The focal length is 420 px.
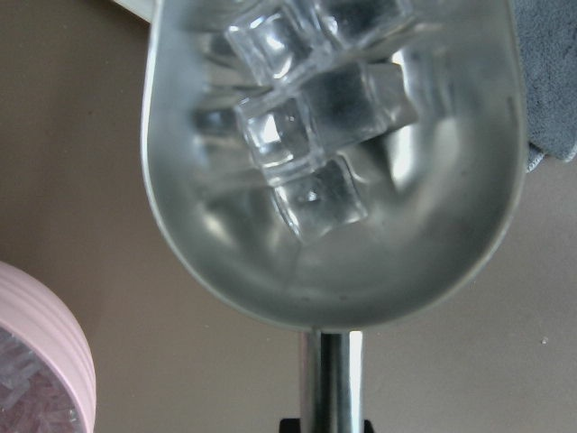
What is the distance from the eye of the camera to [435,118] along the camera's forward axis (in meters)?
0.119

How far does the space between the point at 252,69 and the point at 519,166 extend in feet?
0.642

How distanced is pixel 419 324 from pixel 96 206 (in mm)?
266

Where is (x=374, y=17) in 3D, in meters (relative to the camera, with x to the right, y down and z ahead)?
(0.022, -0.052, 0.110)

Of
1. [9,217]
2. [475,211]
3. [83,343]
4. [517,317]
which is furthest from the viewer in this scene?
[517,317]

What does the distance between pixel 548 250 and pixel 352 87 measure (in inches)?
11.91

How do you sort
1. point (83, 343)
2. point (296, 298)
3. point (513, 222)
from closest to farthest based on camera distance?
point (296, 298)
point (83, 343)
point (513, 222)

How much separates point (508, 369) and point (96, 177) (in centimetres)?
37.9

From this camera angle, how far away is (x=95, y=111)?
0.261 metres

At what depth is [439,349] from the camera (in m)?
0.360

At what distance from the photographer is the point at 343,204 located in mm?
108

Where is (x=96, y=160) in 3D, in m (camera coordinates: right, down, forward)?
(-0.126, -0.036, 0.272)

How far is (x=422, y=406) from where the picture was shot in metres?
0.380

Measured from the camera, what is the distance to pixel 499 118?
0.134 meters

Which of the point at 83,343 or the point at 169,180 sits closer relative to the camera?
the point at 169,180

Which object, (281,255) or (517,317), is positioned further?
(517,317)

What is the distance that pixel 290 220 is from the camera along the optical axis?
0.107 meters

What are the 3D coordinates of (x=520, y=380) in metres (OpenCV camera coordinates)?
(0.213, 0.152, 0.383)

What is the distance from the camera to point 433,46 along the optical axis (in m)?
0.120

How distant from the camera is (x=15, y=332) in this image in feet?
0.654

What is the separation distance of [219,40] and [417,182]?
65mm

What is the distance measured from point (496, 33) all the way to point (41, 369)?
12.67 inches
